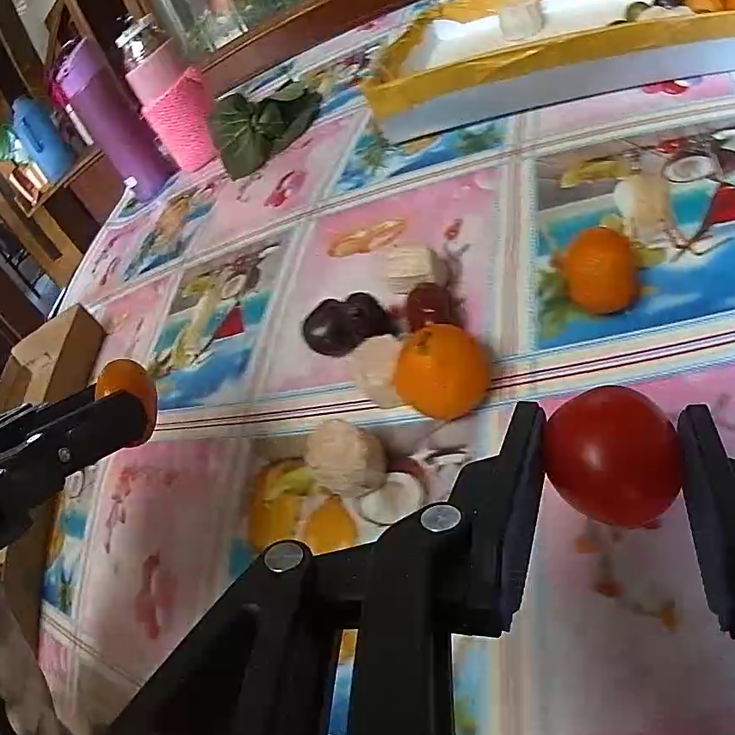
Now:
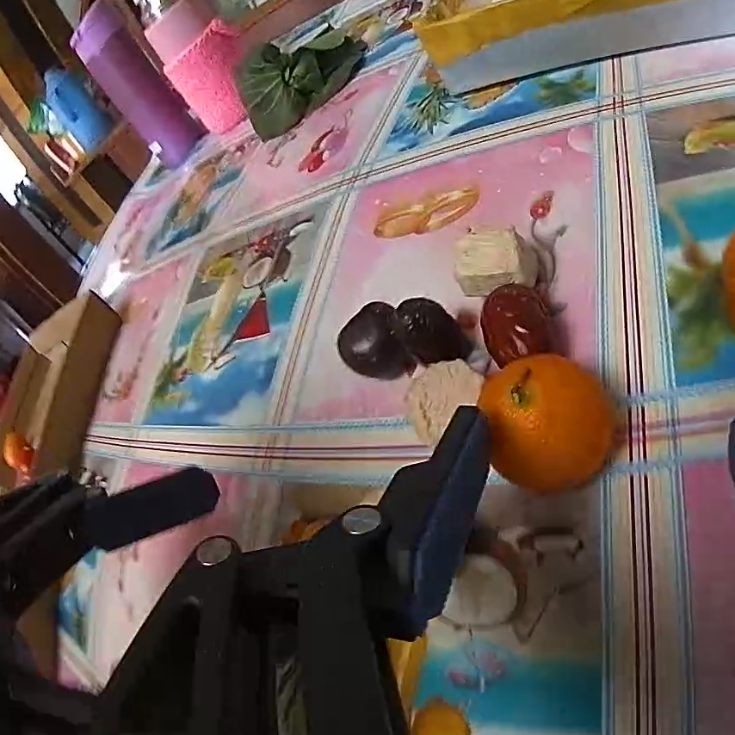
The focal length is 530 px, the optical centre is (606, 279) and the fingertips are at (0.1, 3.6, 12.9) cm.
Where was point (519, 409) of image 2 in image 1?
[420, 357]
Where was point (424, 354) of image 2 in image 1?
[364, 333]
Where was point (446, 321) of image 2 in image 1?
[380, 313]
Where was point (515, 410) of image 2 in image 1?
[417, 359]
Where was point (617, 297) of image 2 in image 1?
[501, 290]
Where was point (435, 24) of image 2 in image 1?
[378, 87]
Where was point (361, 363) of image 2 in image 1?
[319, 344]
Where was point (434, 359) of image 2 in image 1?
[371, 334]
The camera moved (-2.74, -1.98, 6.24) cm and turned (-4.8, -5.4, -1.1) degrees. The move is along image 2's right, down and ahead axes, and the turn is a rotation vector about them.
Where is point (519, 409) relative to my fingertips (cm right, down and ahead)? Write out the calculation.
In image 1: (420, 357)
Lens distortion: small
With the camera's turn undone = (420, 357) rotated by (4.8, 5.4, 1.1) degrees = (475, 308)
Disparity in y = 308 - 409 = -101 px
Pixels from centre = 308 - 279 = 29 px
Depth = (focal length · move down - pixels from centre · move ahead) / disparity = (530 · (-1.98) - 29 · 6.24) / (-101) = (-1049.4 - 180.96) / (-101) = -1230.36 / (-101) = 12.2 cm
Right of the camera = (x - centre x) · depth / focal length = (519 - 606) · 12.2 / 530 = -2.0 cm
Down from the camera = (y - centre y) · depth / focal length = (409 - 279) · 12.2 / 530 = 3.0 cm
Offset = (right, down, depth) - fingertips = (-2.0, 3.0, 12.2) - (0.1, 3.6, 12.9) = (-2.1, -0.6, -0.7) cm
Would closing now pinch that exact spot? maybe
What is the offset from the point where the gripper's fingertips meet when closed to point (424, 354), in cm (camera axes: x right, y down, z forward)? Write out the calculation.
In image 1: (364, 333)
Lens distortion: significant, but it mostly cancels in the depth
With the camera's turn undone = (364, 333) rotated by (4.8, 5.4, 1.1) degrees = (422, 283)
Disparity in y = 283 - 354 = -71 px
Pixels from centre = 283 - 279 = 4 px
Depth = (focal length · move down - pixels from centre · move ahead) / disparity = (530 · (-1.98) - 4 · 6.24) / (-71) = (-1049.4 - 24.96) / (-71) = -1074.36 / (-71) = 15.1 cm
Right of the camera ≈ -5.5 cm
Down from the camera ≈ 2.2 cm
Offset = (right, down, depth) - fingertips = (-5.5, 2.2, 15.1) - (0.1, 3.6, 12.9) = (-5.6, -1.4, 2.2) cm
Would closing now pinch that exact spot? no
